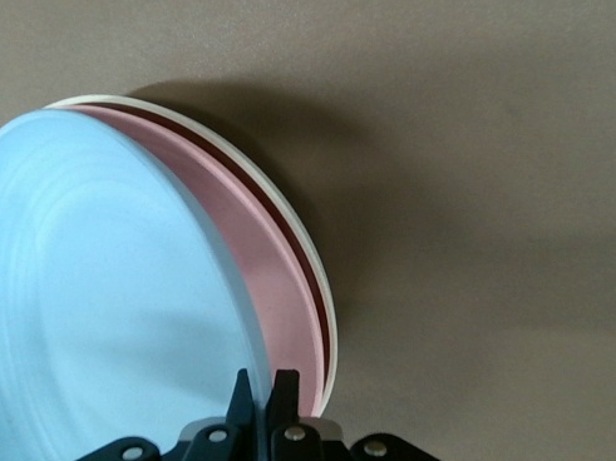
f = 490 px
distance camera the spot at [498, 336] 0.192 meters
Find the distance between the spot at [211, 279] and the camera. 0.176 meters
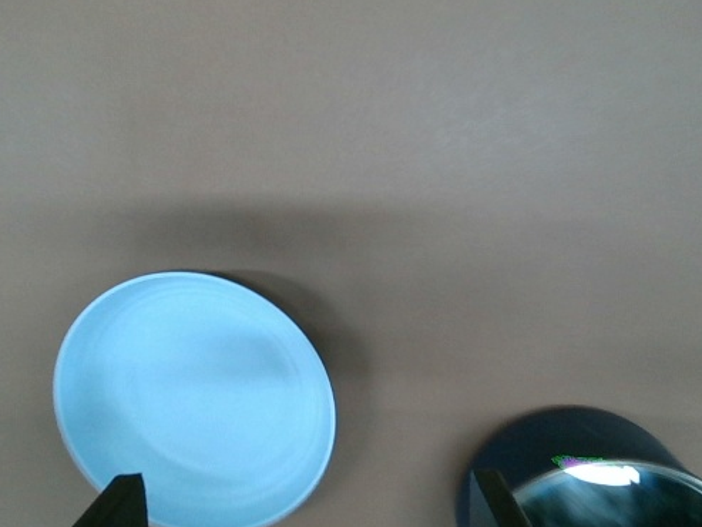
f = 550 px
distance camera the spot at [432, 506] 0.399 meters
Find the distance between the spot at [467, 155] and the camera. 0.354 meters
